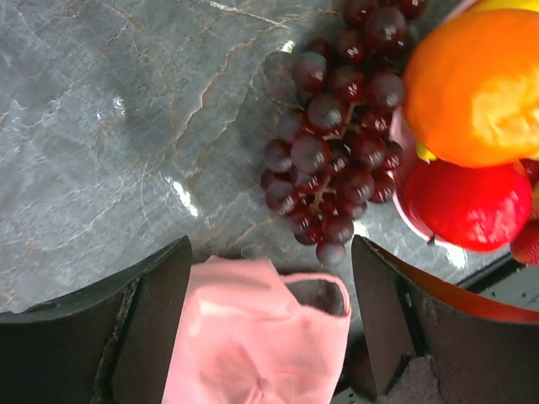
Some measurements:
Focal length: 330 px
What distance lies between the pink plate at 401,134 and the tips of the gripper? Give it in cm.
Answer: 13.1 cm.
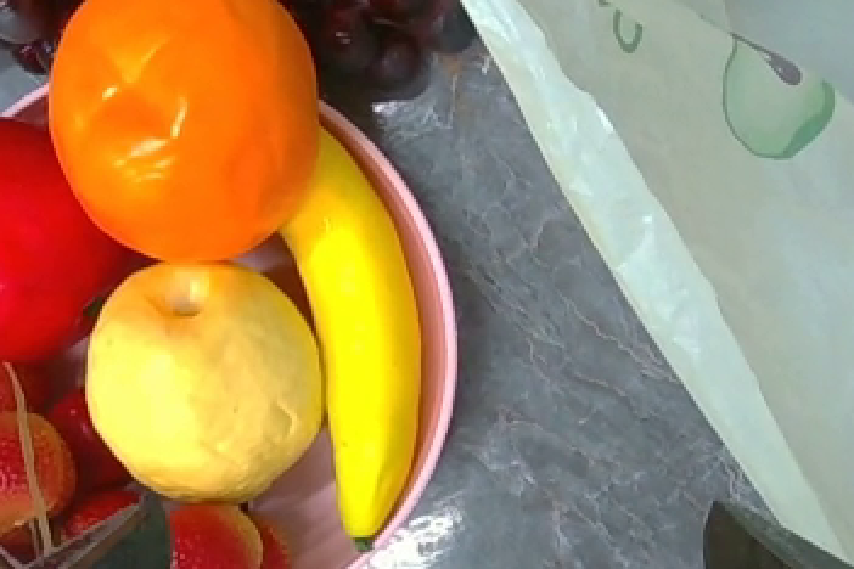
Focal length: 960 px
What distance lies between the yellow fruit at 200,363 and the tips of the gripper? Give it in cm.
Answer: 15.1 cm.
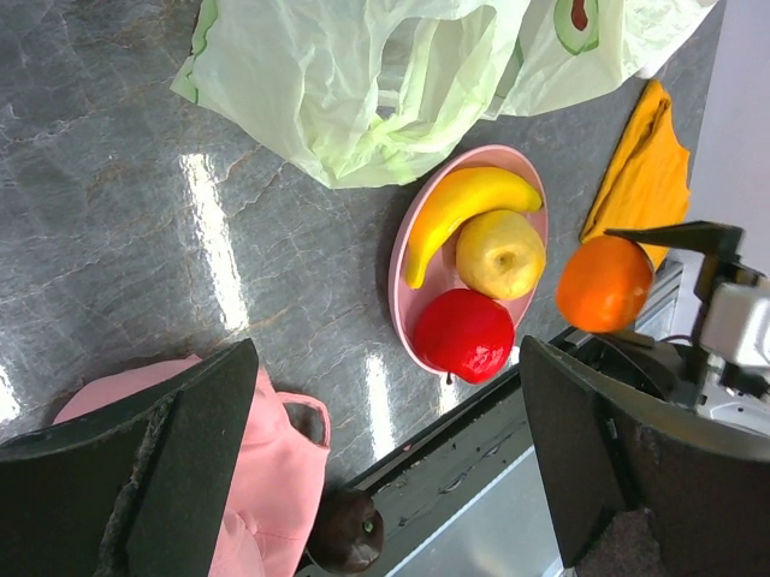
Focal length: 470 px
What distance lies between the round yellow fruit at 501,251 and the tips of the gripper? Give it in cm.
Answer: 22.7 cm.
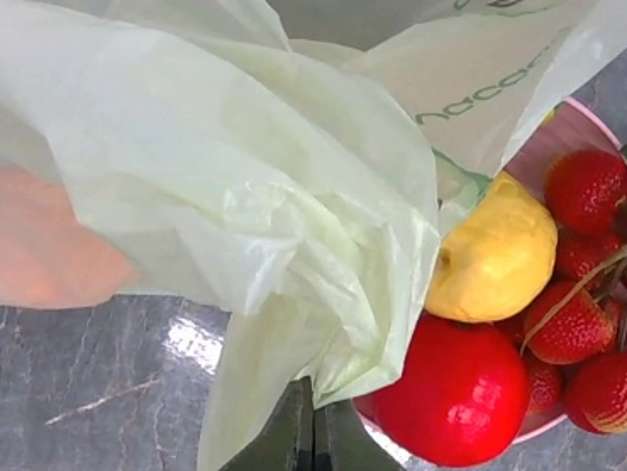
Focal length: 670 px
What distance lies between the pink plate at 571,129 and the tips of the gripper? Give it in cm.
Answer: 26.0 cm.
